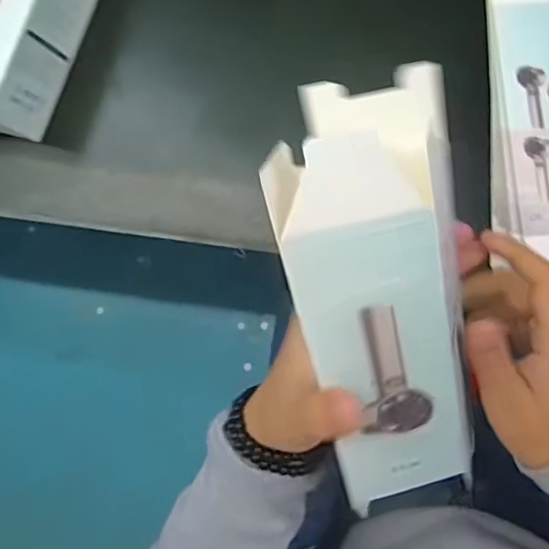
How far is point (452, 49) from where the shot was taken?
40.8cm

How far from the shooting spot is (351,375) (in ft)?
0.795

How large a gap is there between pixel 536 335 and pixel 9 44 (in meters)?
0.396

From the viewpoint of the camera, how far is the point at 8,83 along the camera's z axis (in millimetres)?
414

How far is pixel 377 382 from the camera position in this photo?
24.5 centimetres

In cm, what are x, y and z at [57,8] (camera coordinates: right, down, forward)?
(-15.9, -20.5, 42.9)

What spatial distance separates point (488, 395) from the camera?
281mm

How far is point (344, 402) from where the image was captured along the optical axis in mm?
228

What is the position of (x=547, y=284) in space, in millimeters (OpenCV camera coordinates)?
(139, 5, 258)

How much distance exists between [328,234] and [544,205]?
0.639 feet

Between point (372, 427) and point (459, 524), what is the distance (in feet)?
0.749

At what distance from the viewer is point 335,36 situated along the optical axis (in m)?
0.440

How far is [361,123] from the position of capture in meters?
0.227

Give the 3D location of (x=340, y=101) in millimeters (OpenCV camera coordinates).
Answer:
(29, -75, 224)

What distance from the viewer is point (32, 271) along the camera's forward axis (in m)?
1.294
